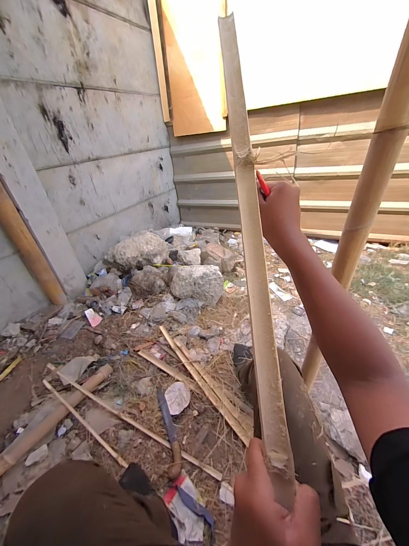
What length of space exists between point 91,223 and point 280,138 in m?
1.585

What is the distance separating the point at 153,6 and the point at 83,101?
898 millimetres

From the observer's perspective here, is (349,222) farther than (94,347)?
No

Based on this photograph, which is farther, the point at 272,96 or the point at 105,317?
the point at 272,96

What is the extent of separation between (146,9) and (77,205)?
146.9 centimetres

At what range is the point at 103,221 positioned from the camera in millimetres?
1641

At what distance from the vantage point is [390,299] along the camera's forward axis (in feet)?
4.120

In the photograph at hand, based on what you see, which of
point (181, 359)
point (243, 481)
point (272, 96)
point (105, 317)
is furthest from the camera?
point (272, 96)

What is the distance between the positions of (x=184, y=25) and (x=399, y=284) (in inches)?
89.37

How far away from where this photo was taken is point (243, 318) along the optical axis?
1.243 m

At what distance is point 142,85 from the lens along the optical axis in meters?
1.634

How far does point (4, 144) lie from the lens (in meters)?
0.990

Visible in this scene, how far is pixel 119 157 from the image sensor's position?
1.630 metres

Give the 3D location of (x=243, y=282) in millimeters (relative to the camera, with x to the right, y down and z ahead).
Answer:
(285, 71, 1539)

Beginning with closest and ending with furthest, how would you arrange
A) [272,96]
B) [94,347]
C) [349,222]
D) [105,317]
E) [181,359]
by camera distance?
1. [349,222]
2. [181,359]
3. [94,347]
4. [105,317]
5. [272,96]

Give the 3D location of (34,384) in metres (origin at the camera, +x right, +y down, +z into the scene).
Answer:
(-0.785, 0.512, 0.942)

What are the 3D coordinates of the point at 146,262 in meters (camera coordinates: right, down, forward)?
(-0.435, -0.077, 1.547)

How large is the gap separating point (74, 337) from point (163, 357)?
557mm

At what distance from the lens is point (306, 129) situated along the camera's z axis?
153.1cm

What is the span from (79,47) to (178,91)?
753 millimetres

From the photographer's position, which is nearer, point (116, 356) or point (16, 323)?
point (116, 356)

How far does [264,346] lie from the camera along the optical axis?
26.3 centimetres

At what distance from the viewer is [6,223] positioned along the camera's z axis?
1059mm
